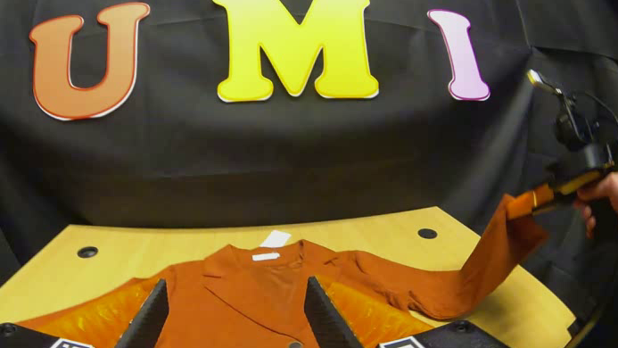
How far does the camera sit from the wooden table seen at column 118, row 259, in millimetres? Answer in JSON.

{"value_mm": 466}

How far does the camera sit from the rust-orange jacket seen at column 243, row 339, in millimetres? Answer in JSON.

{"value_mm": 314}

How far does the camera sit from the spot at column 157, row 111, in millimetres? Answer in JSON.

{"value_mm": 511}

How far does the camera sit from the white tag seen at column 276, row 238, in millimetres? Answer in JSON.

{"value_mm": 618}

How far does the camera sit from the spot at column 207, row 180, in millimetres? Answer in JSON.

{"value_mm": 585}

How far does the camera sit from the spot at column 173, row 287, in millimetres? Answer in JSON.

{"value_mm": 391}

